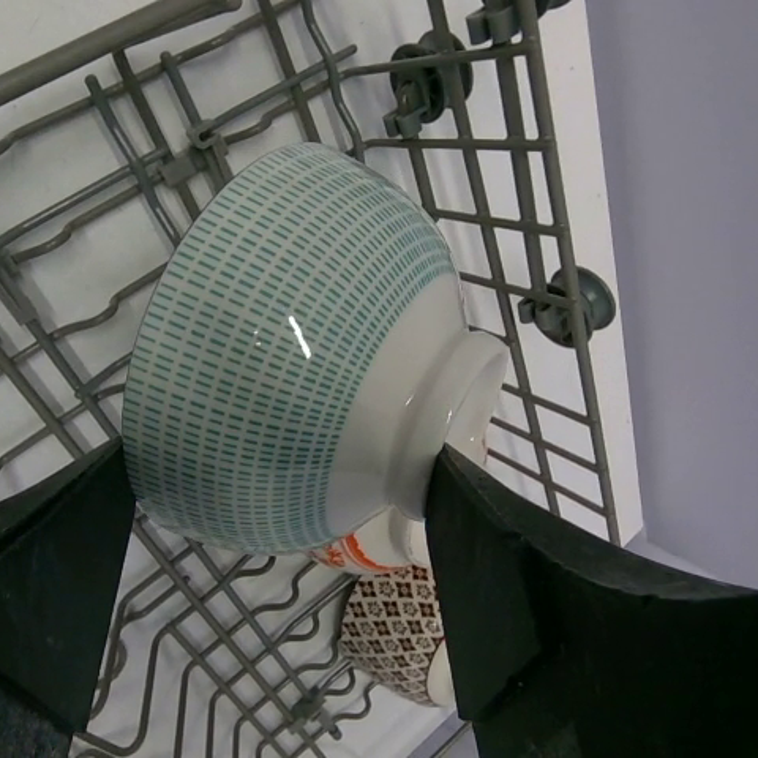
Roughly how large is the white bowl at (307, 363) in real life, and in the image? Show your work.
Real size ~ 9.0 cm
Edges: (221, 546), (406, 197)
Size in the image = sqrt((406 - 221)**2 + (546 - 197)**2) = 395 px
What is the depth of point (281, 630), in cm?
32.2
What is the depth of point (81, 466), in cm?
12.2
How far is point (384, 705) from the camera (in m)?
0.389
